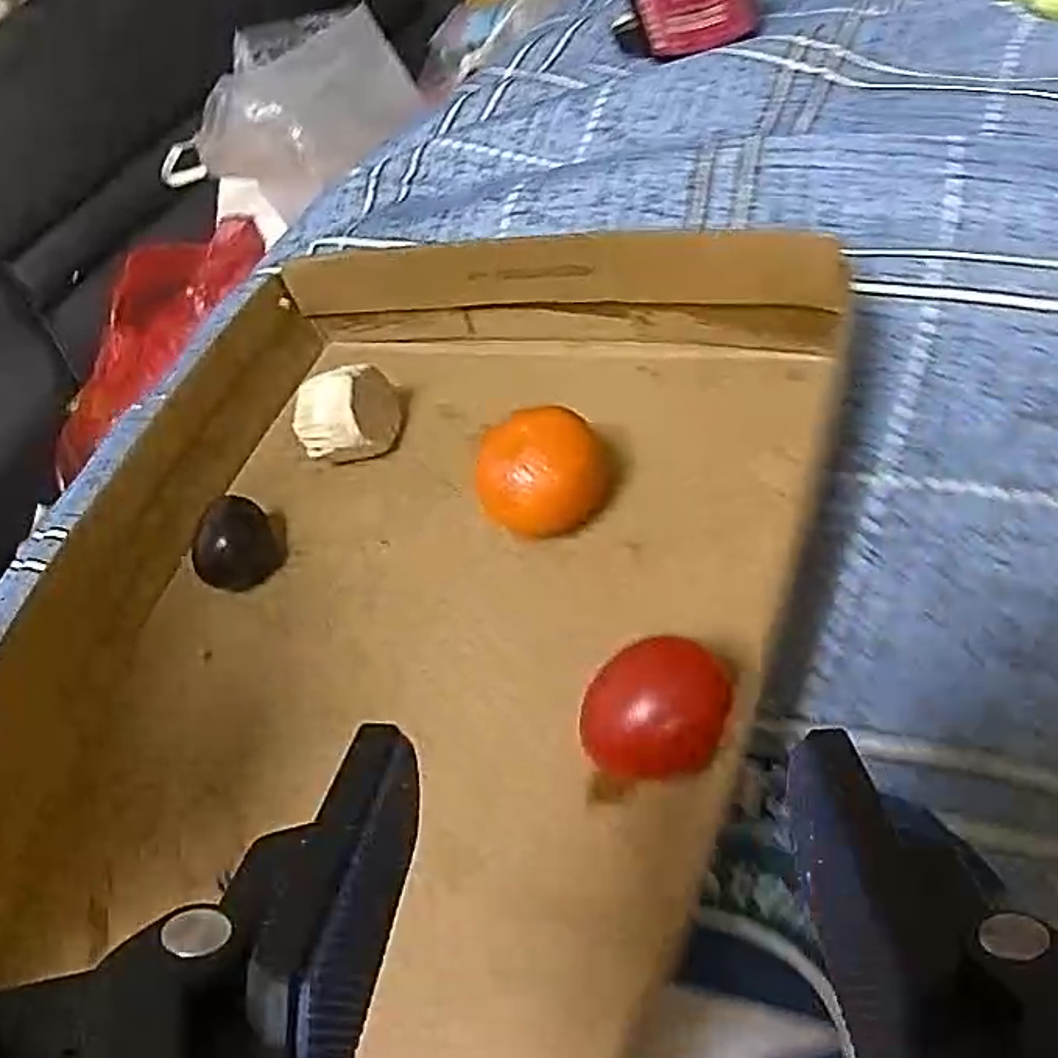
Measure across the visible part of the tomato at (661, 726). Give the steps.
True span ≈ 2.9 cm
Edge pixels: (640, 639), (674, 780)
Span in pixels = √((674 - 640)² + (780 - 639)²) = 145 px
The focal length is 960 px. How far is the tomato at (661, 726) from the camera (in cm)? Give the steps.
Distance from the camera = focal length × true span / span in pixels = 960 × 2.9 / 145 = 19.2 cm
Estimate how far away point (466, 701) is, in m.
0.22
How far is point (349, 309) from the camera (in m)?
0.32
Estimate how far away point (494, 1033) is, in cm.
17.1
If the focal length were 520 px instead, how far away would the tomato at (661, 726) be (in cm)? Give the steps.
Distance from the camera = focal length × true span / span in pixels = 520 × 2.9 / 145 = 10.4 cm
